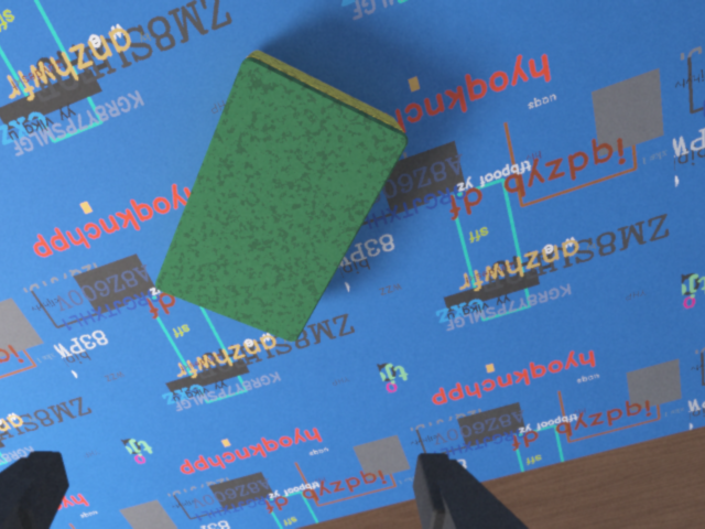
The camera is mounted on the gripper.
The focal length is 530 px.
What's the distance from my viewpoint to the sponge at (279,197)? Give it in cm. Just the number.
21.5
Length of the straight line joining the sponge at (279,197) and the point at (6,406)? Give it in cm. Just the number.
22.2
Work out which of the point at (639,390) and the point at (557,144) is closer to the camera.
point at (557,144)
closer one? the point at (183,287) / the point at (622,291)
point at (183,287)
